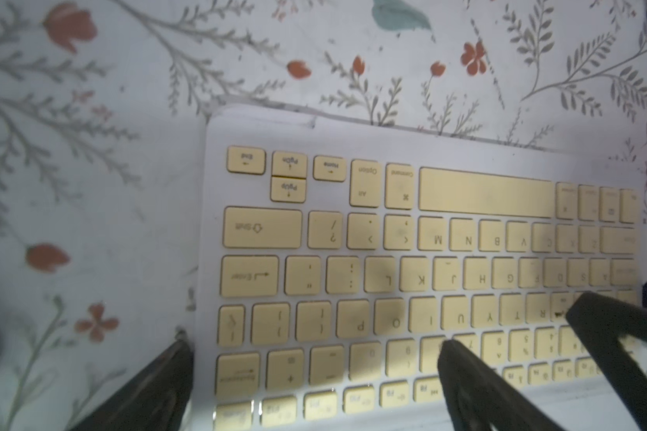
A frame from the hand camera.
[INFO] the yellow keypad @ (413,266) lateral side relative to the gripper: right
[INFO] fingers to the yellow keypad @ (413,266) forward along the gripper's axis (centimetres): 2
